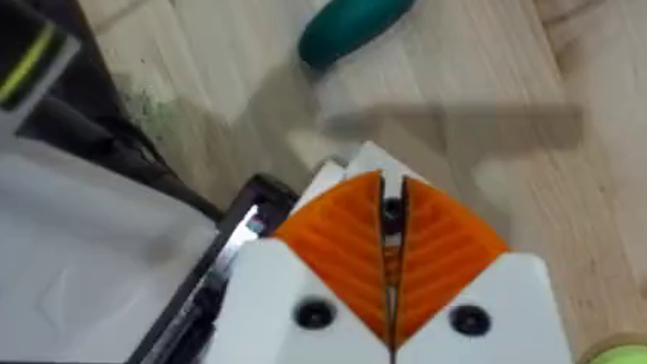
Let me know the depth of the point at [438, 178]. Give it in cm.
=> About 36.3 centimetres.
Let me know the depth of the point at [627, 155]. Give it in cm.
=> About 34.7 centimetres.
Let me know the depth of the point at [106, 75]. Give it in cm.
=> About 36.8 centimetres.
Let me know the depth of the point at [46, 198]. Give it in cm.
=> About 13.2 centimetres.
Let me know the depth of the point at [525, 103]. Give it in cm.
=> About 35.3 centimetres.
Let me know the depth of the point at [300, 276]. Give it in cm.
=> About 12.9 centimetres.
